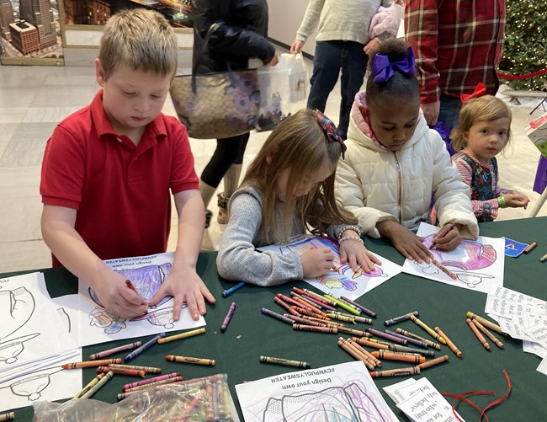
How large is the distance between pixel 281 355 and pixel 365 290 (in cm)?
33

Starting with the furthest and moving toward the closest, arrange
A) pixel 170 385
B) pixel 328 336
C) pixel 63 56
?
pixel 63 56 > pixel 328 336 > pixel 170 385

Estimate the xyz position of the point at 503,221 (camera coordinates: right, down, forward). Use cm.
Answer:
(79, 4, 161)

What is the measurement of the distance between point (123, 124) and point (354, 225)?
0.72 metres

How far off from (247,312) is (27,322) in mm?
460

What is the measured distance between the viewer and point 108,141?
1.18 meters

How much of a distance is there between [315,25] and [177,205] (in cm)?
251

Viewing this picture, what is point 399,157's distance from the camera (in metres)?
1.59

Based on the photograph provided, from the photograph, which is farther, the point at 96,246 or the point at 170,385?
the point at 96,246

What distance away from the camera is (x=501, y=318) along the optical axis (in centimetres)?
109

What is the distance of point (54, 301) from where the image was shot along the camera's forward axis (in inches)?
40.8

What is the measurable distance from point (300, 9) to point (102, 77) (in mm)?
6639

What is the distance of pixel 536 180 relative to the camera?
104 inches

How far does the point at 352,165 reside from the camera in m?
1.62

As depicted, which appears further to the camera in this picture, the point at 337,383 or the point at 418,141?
the point at 418,141

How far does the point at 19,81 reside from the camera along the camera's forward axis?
17.3ft

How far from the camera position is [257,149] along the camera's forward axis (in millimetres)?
3934

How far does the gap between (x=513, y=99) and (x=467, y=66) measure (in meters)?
3.81

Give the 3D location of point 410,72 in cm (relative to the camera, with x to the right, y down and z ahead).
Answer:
(43, -43, 145)

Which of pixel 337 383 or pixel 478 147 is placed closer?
pixel 337 383

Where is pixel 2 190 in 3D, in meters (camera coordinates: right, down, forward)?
(-1.73, -0.13, 2.98)

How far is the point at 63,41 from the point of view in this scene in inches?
232

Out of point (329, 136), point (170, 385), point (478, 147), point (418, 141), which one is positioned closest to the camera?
point (170, 385)
